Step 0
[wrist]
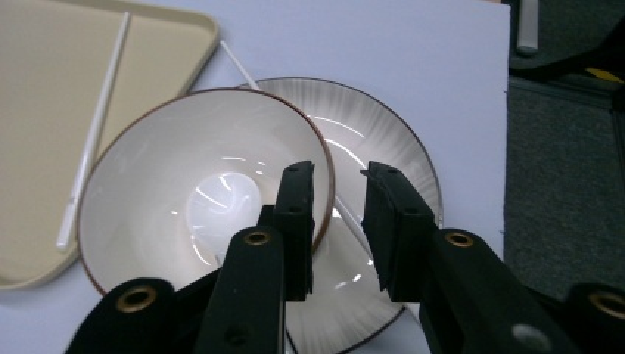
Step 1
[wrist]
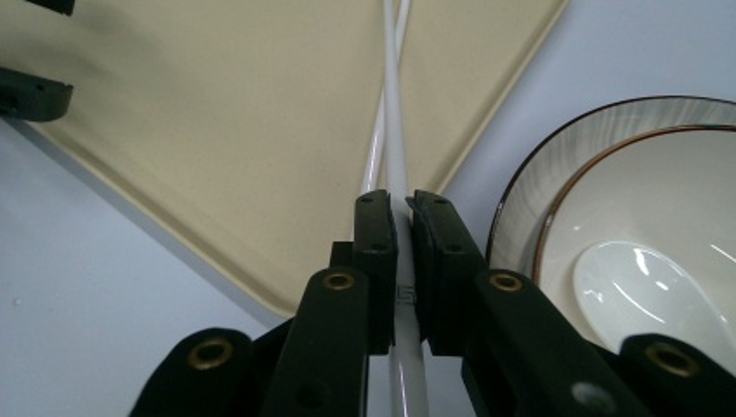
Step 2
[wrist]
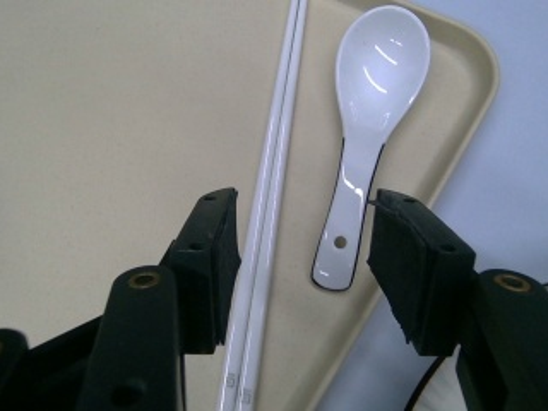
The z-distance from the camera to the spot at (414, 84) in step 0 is 30.5 cm.
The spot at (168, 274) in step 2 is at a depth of 7.2 cm.
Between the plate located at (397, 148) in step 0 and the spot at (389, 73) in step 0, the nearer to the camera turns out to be the plate located at (397, 148) in step 0.
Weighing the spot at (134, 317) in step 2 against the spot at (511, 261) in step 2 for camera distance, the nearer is the spot at (134, 317) in step 2.
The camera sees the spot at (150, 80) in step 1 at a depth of 27.2 cm.
